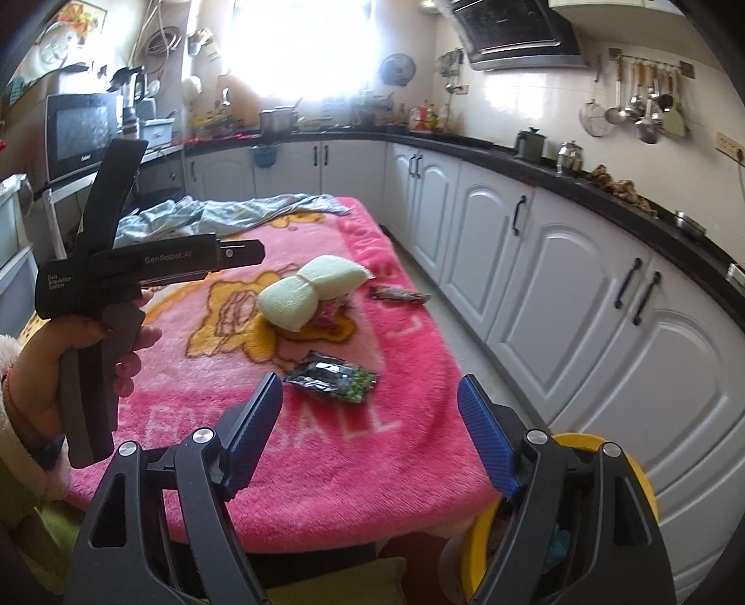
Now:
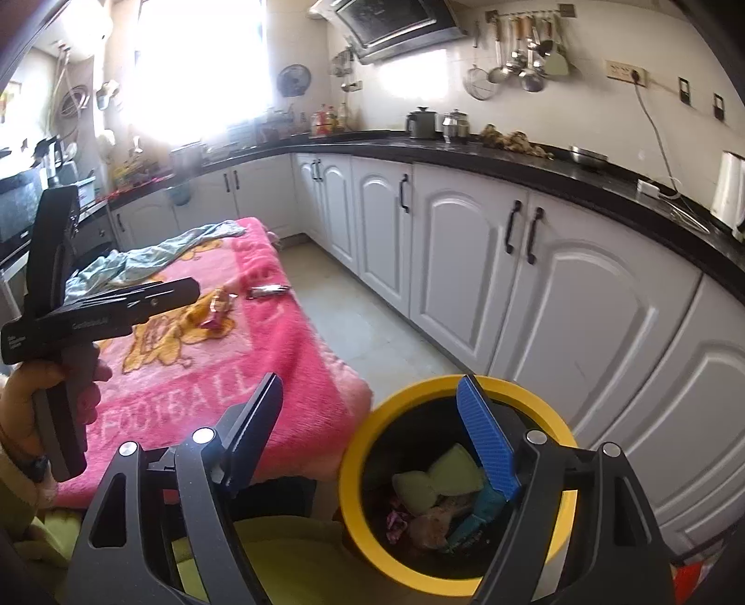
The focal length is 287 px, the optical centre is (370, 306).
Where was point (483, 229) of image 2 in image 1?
[596, 276]
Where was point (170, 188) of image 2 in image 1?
[254, 148]
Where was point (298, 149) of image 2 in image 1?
[399, 139]
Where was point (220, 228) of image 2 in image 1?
[317, 201]
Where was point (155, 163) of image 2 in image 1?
[241, 120]
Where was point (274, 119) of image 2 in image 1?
[371, 103]
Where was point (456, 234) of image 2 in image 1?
[566, 273]
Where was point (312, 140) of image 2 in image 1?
[412, 133]
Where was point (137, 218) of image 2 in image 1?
[212, 170]
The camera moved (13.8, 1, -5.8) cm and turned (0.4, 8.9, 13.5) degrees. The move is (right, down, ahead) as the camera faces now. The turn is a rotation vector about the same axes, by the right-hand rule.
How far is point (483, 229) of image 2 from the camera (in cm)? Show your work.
Match in image 1: (596, 276)
Lens distortion: too large to triangulate
Depth by eye ≈ 64.5 cm
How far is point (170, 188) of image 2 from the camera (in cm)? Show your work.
Match in image 1: (254, 148)
Lens distortion: too large to triangulate
Depth by eye ≈ 128.7 cm
